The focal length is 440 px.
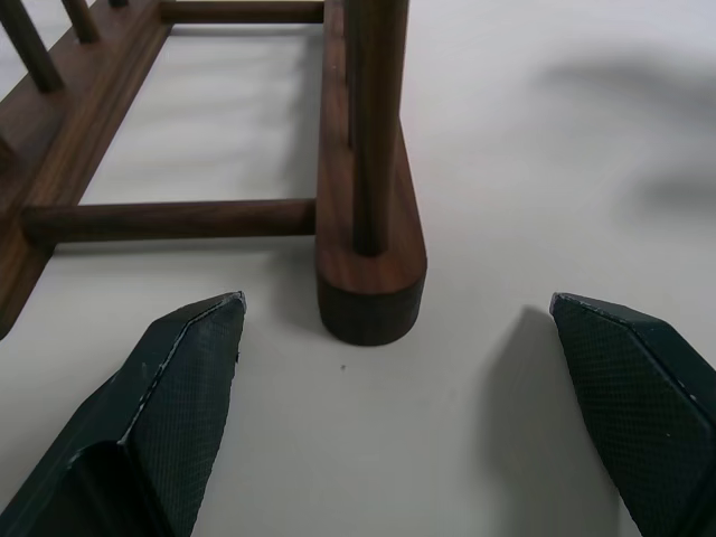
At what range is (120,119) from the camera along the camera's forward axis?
0.527 feet

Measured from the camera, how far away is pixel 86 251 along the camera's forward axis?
11.7 centimetres

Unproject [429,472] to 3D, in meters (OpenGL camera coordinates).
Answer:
(0.014, -0.039, -0.084)

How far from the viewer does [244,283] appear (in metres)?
0.110

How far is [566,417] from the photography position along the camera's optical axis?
0.302 ft

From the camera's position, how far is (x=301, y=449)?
8.6 cm

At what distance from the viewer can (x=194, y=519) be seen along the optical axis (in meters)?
0.071

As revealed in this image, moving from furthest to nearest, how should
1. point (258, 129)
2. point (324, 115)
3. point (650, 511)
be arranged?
point (258, 129) → point (324, 115) → point (650, 511)

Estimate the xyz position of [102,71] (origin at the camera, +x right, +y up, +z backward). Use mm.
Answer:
(-88, 69, -152)

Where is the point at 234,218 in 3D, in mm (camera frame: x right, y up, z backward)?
(-30, 13, -109)

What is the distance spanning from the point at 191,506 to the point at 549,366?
3.04 inches

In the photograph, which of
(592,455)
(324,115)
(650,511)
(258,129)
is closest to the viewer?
(650,511)

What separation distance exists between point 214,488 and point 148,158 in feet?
0.366

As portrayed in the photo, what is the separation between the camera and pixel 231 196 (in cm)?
13.2

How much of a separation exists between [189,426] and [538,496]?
64 millimetres

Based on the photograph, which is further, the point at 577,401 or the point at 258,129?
the point at 258,129

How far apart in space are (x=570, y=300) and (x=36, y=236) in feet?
0.411

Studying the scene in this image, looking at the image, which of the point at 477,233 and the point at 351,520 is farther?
the point at 477,233

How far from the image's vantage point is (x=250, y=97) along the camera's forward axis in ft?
0.561

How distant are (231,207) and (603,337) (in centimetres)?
8.6

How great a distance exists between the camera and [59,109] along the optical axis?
136 mm

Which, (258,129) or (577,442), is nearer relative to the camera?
(577,442)
